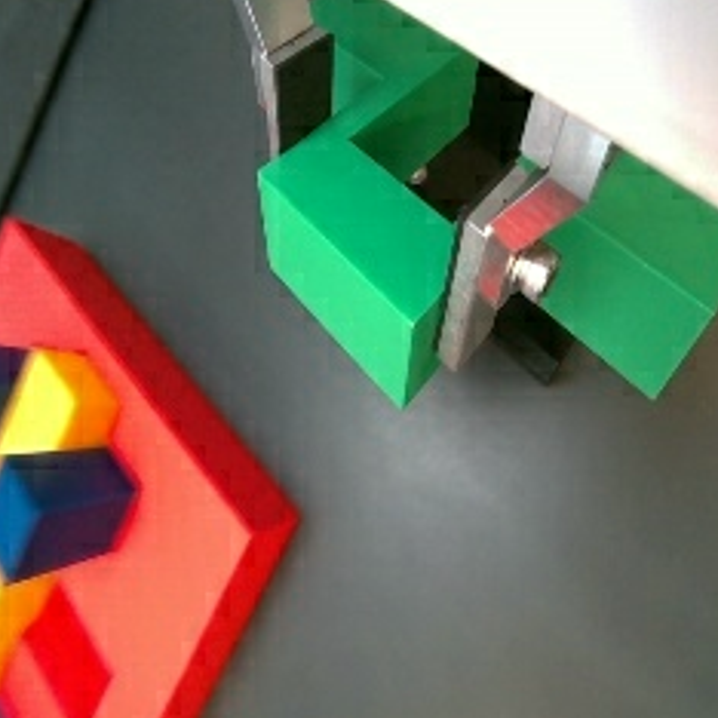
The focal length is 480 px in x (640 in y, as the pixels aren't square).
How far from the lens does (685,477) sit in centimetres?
21.3

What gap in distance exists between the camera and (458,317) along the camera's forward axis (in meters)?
0.13

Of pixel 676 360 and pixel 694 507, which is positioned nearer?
pixel 676 360

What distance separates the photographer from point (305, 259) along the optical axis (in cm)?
15.7

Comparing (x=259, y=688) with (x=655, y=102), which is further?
(x=259, y=688)

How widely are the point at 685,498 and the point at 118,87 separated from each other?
0.40 m

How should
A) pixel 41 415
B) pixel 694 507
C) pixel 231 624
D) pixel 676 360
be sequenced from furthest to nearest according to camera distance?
pixel 231 624
pixel 41 415
pixel 694 507
pixel 676 360

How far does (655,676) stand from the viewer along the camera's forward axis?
212 mm

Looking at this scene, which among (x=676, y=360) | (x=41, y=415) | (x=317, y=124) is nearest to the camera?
(x=676, y=360)

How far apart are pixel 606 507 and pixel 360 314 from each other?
0.487 ft

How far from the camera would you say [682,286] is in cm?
13.8

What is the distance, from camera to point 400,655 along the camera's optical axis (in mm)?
249

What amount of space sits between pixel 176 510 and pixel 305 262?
0.14m

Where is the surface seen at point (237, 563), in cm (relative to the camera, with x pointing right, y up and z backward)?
(-5.7, -7.2, -22.5)

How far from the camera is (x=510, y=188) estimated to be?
0.382 feet

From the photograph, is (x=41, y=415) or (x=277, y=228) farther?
(x=41, y=415)

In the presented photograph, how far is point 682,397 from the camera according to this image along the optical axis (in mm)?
215

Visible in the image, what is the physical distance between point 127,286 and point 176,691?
0.660 ft

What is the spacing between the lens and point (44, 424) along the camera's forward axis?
23.6cm

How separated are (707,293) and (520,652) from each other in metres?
0.15

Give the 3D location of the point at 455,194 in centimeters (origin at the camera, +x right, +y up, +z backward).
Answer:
(5.0, 6.4, -24.8)

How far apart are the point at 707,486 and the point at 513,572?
8.7 cm

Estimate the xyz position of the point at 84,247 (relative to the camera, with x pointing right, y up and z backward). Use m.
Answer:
(-0.204, 0.063, -0.348)
